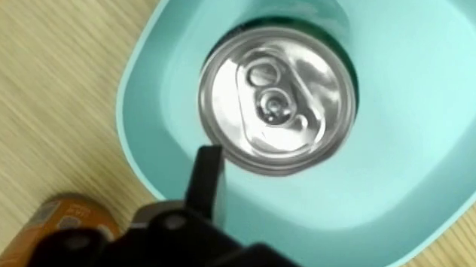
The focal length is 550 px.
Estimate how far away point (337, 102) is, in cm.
17.9
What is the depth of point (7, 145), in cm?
32.6
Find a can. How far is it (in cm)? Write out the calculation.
Location: (276, 84)
Edge pixels: (199, 96), (357, 96)
Span in the image = 357 − 199 = 158 px
True span ≈ 5.2 cm
Depth = focal length × true span ÷ span in the image = 550 × 5.2 ÷ 158 = 18.1 cm
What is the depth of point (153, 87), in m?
0.304
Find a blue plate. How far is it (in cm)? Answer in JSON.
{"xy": [350, 214], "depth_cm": 32.9}
